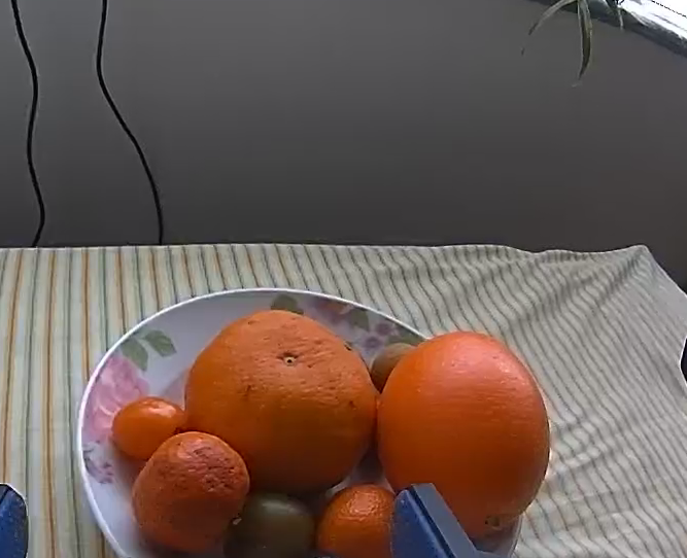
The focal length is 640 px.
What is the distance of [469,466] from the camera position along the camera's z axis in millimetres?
201

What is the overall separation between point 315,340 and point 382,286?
0.521 feet

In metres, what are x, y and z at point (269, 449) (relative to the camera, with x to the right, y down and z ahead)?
(-0.024, 0.058, 0.207)

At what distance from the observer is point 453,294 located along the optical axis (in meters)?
0.396

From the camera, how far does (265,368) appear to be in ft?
0.715

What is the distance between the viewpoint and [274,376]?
0.708 ft

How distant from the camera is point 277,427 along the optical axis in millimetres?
208

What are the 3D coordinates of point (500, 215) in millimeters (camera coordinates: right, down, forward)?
(170, -68, 663)

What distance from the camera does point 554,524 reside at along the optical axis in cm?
27.0

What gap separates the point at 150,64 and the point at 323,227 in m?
0.230

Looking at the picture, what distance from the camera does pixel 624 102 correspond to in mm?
623

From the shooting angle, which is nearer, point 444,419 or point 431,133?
point 444,419

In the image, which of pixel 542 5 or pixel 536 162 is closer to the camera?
pixel 542 5

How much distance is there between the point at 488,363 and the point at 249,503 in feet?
0.318

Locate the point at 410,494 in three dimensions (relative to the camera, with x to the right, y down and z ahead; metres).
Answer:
(0.013, 0.039, 0.112)

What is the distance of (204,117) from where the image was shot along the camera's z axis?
50.1cm

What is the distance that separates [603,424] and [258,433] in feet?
0.729

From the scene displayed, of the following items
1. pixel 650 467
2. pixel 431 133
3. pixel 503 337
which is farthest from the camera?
pixel 431 133

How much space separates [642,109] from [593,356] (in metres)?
0.386

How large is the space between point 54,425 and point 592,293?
37.0 cm

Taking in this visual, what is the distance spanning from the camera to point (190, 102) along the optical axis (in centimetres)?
48.7

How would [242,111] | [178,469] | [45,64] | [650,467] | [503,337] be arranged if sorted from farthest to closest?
1. [242,111]
2. [45,64]
3. [503,337]
4. [650,467]
5. [178,469]

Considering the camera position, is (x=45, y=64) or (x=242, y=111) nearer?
(x=45, y=64)
